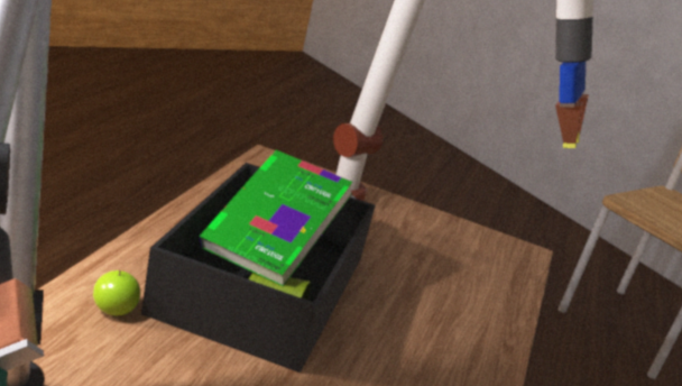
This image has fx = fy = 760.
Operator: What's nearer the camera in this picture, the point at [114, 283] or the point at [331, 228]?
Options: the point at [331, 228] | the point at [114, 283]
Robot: the point at [114, 283]
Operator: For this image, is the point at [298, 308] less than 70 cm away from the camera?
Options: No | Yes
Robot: No
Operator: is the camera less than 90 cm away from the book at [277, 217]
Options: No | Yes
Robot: No
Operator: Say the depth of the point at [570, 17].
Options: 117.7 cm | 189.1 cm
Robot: 117.7 cm
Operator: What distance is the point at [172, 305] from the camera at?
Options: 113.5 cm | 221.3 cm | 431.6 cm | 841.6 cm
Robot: 113.5 cm
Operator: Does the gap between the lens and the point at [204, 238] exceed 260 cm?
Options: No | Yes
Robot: No
